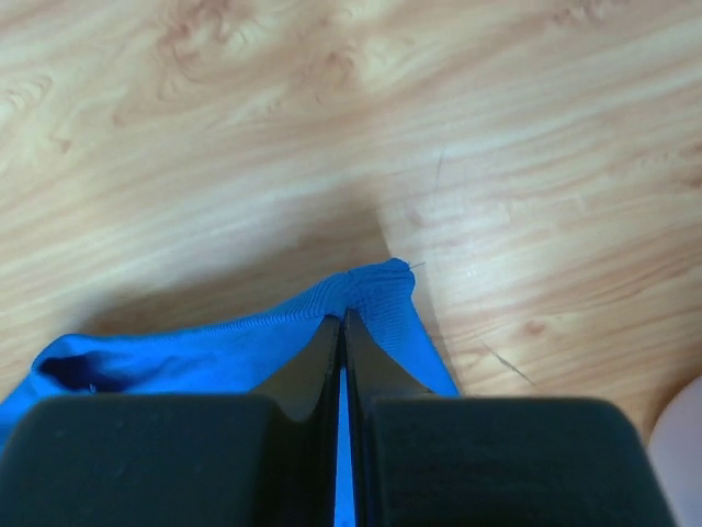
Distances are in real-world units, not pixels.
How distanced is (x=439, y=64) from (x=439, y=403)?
17.4 centimetres

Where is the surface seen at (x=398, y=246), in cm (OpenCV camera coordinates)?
(2.5, -0.7, 20.5)

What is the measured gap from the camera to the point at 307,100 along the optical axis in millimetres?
184

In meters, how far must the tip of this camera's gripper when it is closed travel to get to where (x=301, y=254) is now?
0.068

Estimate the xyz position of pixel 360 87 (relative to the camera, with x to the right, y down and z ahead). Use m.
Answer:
(0.006, -0.075, 0.181)

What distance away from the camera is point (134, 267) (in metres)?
0.216

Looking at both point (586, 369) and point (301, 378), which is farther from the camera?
point (586, 369)

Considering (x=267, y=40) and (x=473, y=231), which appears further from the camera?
(x=473, y=231)

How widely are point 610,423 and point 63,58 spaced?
0.763 ft

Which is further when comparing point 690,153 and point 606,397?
point 606,397

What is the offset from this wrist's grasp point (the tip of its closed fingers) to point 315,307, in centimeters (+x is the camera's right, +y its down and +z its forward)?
(-1.2, -0.1, 2.8)

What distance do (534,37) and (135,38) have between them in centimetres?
16.7

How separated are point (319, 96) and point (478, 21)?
71mm

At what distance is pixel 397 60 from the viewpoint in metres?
0.177

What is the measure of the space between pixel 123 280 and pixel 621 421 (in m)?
0.231

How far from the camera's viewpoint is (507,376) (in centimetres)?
22.6

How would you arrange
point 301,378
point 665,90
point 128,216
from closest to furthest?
point 301,378
point 665,90
point 128,216

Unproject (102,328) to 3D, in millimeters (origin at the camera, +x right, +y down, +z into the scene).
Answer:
(-133, 37, 229)

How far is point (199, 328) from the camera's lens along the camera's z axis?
0.212 meters

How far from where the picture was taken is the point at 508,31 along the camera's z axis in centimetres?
17.1

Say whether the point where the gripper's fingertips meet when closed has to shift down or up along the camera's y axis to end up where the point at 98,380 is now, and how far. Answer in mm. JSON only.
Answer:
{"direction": "down", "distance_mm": 44}

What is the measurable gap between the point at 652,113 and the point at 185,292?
23.1 centimetres

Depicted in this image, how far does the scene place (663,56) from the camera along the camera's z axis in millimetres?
171

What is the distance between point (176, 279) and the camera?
217 millimetres

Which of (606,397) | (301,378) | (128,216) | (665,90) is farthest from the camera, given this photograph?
(606,397)

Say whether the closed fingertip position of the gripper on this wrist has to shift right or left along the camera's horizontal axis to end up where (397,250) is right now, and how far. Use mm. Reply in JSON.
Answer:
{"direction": "right", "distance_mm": 26}

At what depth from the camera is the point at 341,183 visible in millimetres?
196
